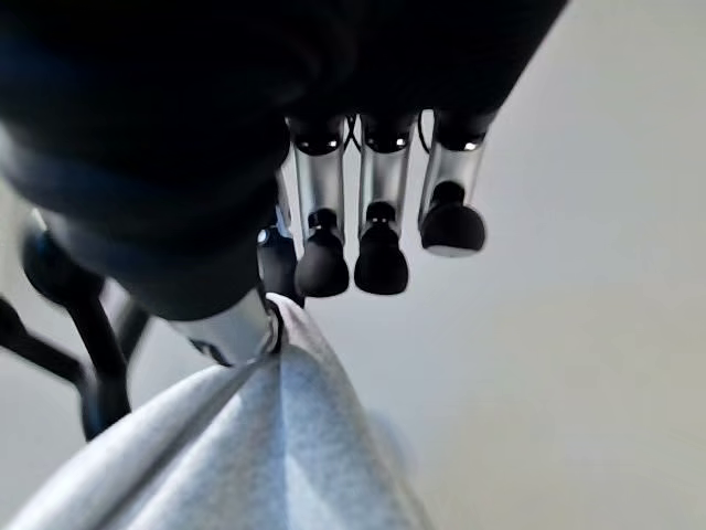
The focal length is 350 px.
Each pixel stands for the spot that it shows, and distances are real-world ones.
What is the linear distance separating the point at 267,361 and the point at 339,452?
0.112ft

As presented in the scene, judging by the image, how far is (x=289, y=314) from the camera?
118 millimetres

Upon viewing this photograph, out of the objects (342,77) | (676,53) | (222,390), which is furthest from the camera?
(676,53)

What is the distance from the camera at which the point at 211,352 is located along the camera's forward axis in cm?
10.0

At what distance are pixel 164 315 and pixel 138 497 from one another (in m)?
0.044

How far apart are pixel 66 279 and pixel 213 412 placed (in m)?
0.135

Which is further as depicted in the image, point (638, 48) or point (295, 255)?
point (638, 48)

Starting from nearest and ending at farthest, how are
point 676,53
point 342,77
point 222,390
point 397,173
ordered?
point 342,77
point 222,390
point 397,173
point 676,53

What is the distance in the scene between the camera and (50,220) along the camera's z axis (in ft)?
0.203

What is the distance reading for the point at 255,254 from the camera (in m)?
0.081

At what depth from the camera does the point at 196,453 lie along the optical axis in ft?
0.281

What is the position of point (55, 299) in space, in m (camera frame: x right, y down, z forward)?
(-0.144, 0.009, 0.179)

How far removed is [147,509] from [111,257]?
2.27 inches

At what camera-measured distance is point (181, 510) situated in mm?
78

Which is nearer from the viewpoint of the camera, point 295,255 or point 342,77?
point 342,77

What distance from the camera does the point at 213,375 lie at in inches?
3.95

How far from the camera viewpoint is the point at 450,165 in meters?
0.116

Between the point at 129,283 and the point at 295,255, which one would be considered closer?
the point at 129,283

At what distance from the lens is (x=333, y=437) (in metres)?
0.089

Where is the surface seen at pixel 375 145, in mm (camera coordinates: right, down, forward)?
(14, -50, 129)

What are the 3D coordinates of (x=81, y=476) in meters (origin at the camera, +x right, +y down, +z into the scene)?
(-0.060, 0.046, 0.082)

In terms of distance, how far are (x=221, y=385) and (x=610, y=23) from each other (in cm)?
65.5

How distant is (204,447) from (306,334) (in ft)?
0.138
